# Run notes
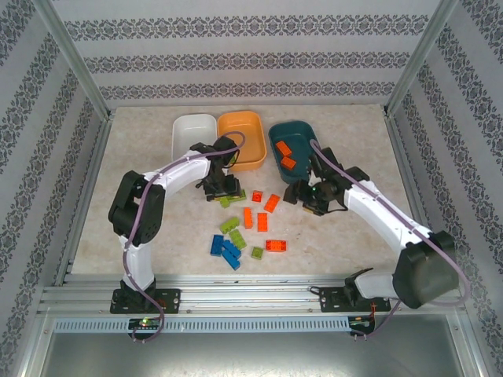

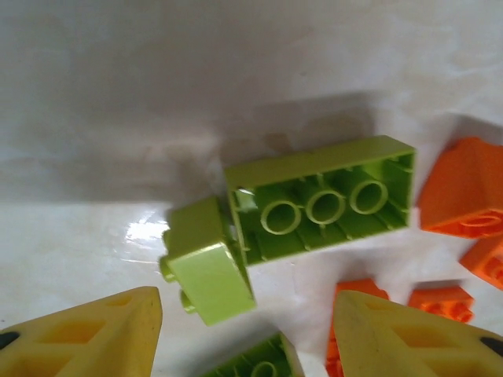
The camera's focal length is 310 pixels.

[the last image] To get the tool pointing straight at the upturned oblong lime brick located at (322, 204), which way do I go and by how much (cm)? 2.6 cm to the right, then 1.9 cm up
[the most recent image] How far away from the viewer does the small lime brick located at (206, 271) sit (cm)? ~9.6 cm
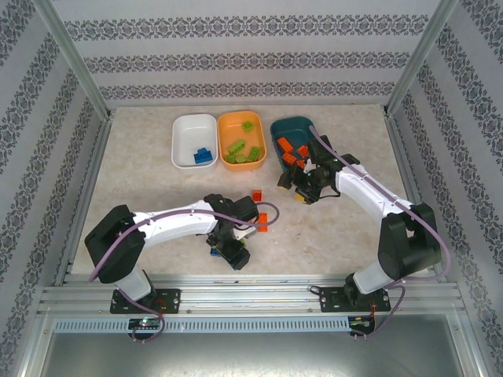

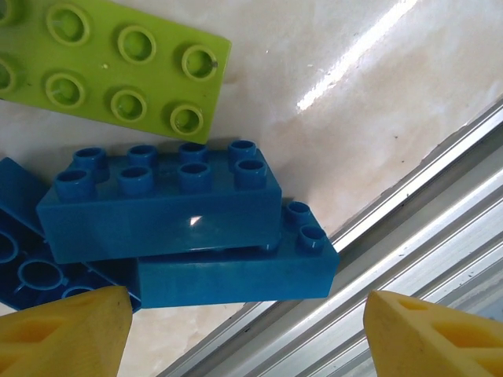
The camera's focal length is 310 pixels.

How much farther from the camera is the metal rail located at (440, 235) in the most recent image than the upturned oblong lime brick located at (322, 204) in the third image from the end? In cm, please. 4.3 cm
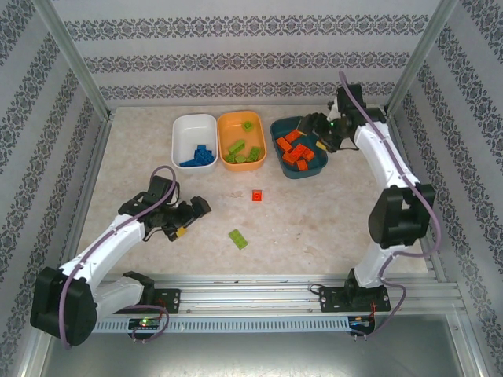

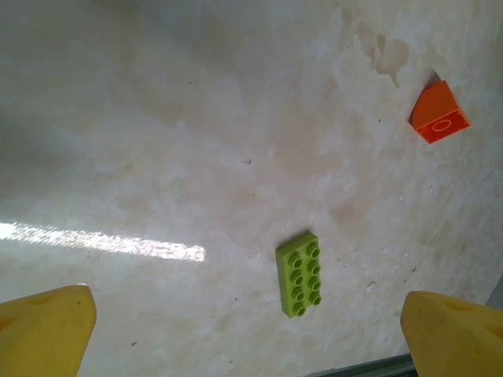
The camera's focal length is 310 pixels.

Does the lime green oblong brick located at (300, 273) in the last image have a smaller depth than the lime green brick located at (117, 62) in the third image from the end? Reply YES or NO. NO
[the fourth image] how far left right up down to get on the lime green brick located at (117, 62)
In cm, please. 3.5 cm to the left, then 6.7 cm up
